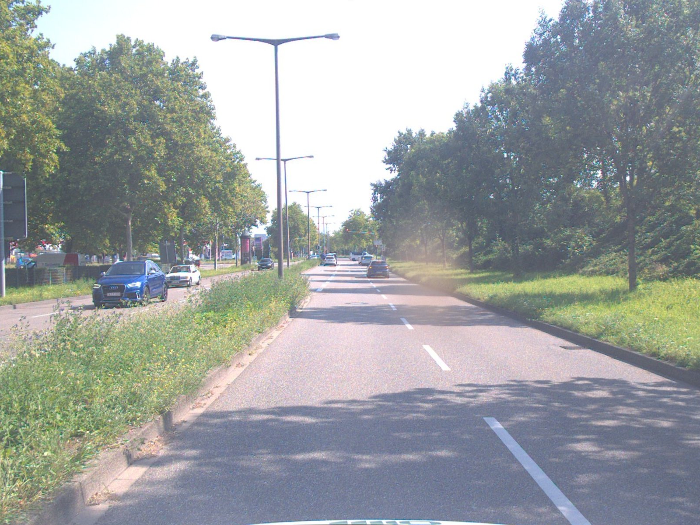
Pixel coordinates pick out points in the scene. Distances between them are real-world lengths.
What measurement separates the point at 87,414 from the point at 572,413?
4607mm

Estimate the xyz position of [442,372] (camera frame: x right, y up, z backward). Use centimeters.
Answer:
(125, -143, -962)

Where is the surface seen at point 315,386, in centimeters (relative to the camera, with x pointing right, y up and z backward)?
(-42, -143, -853)

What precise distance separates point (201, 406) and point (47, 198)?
37868 mm

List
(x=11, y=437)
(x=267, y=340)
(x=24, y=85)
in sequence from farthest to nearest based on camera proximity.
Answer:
(x=24, y=85) → (x=267, y=340) → (x=11, y=437)

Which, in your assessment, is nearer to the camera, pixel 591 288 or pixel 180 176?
pixel 591 288

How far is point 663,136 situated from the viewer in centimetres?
2117

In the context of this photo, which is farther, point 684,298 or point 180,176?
point 180,176

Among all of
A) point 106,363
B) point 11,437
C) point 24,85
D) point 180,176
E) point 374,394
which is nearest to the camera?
point 11,437

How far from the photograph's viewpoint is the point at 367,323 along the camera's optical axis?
16879mm

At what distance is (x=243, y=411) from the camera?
281 inches

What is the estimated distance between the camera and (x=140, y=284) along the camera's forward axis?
25048mm

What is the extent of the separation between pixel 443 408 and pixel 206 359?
2.78 m

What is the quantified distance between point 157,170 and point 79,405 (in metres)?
42.1

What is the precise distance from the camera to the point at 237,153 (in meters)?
61.8

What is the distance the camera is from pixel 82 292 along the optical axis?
3348 cm

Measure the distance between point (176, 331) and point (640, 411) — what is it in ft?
20.5

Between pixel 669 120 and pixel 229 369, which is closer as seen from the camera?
pixel 229 369

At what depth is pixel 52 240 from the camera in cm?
5111

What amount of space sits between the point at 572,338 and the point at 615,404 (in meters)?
6.68

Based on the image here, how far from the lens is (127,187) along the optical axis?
42.6 m

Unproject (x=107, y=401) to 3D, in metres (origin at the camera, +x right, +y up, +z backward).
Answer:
(-2.06, -1.13, -6.02)

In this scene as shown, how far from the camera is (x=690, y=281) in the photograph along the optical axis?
20651 millimetres
